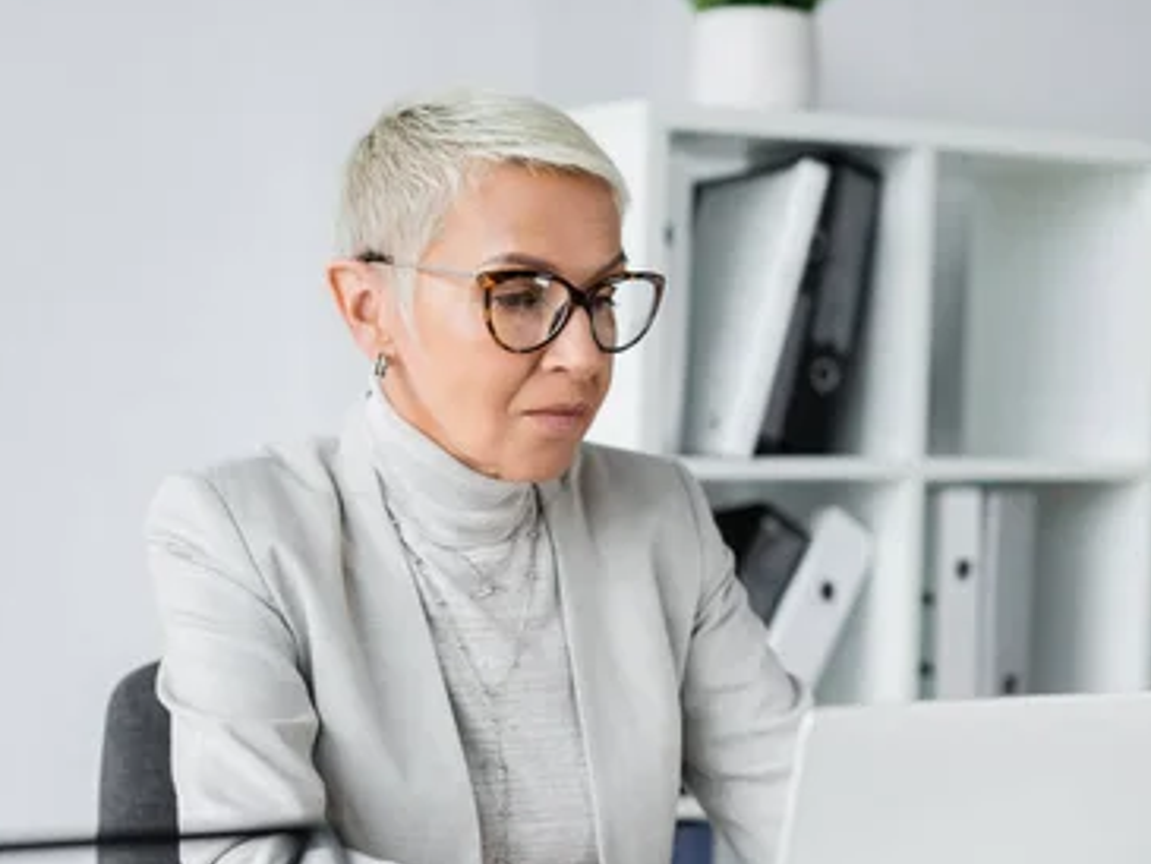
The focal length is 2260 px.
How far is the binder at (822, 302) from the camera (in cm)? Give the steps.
Edges: (859, 159), (797, 453)
True span: about 35.8 cm
Span in the image = sqrt((859 - 797)^2 + (453 - 159)^2) = 300 px
Distance from the camera = focal length * true span / span in the image = 2260 * 35.8 / 300 = 269.7 cm
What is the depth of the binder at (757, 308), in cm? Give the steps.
Edges: (767, 170), (697, 455)
True span: about 34.6 cm
Span in the image = sqrt((767 - 697)^2 + (455 - 170)^2) = 293 px
Distance from the camera = focal length * true span / span in the image = 2260 * 34.6 / 293 = 266.9 cm
